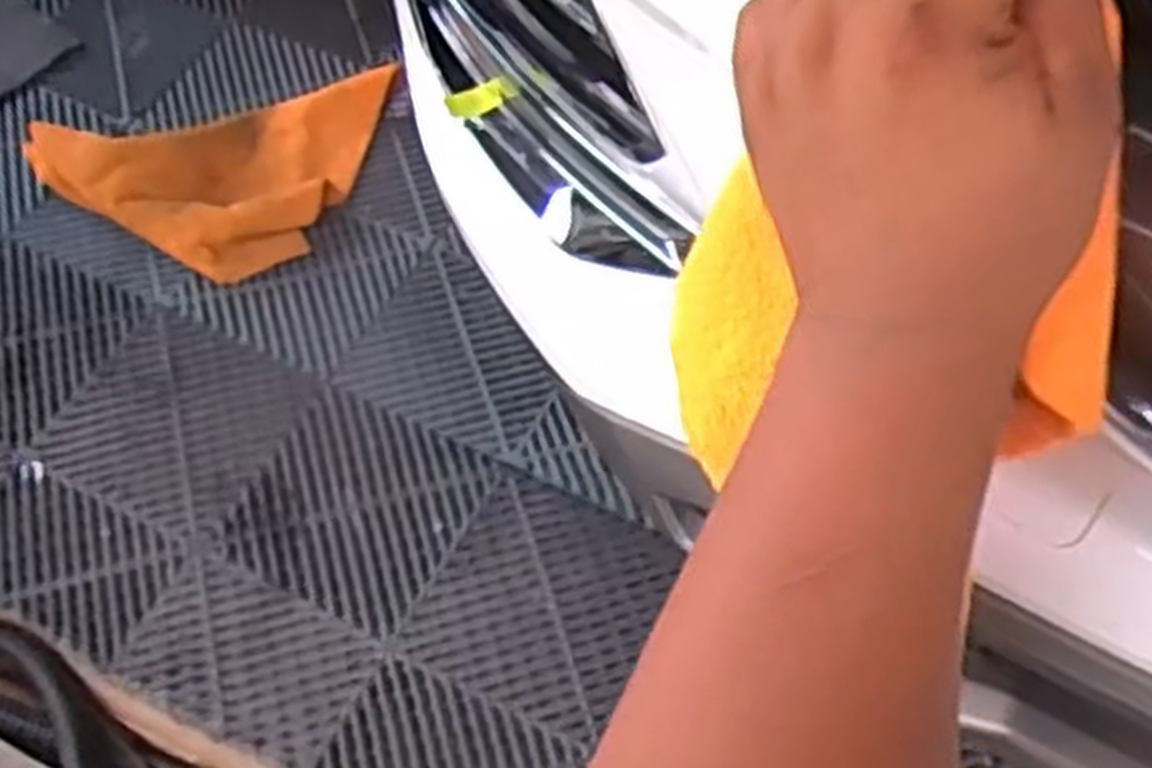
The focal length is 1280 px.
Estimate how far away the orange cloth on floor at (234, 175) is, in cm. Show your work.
Endpoints: (22, 149), (391, 89)
Real size: about 39.2 cm
Size in the image = sqrt((391 - 22)^2 + (149 - 89)^2) = 374 px
Depth = focal length * real size / size in the image = 1280 * 39.2 / 374 = 134.2 cm
